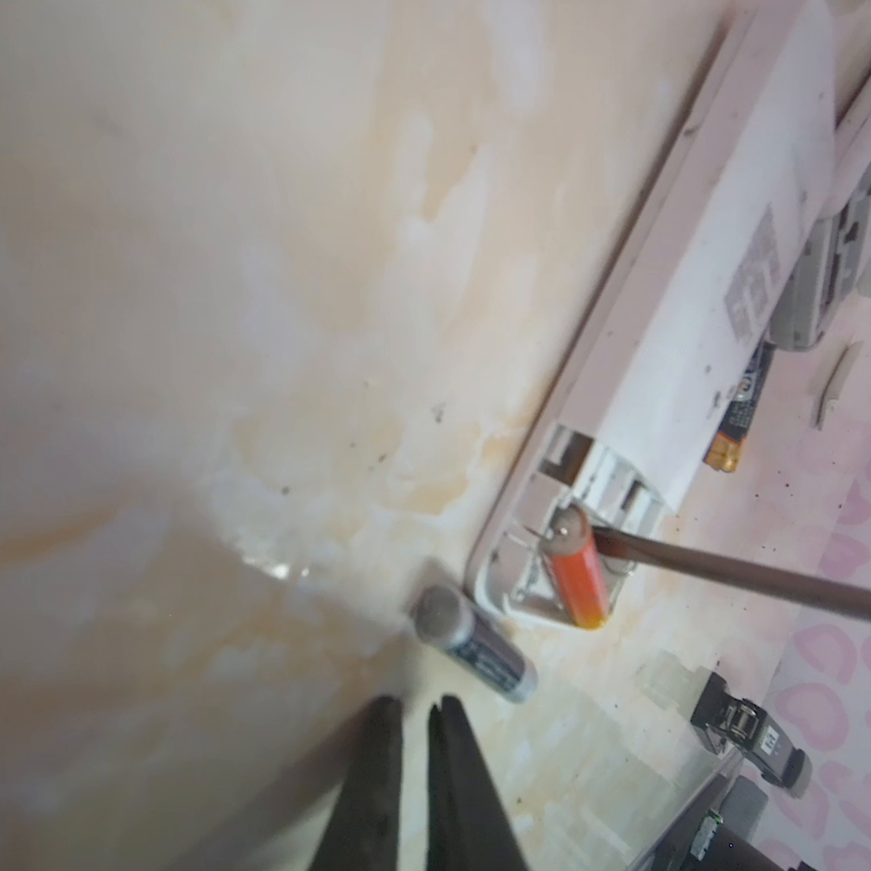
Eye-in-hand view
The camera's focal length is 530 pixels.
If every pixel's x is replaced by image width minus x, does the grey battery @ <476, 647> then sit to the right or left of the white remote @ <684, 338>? right
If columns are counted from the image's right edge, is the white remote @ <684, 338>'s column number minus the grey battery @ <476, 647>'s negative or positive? negative
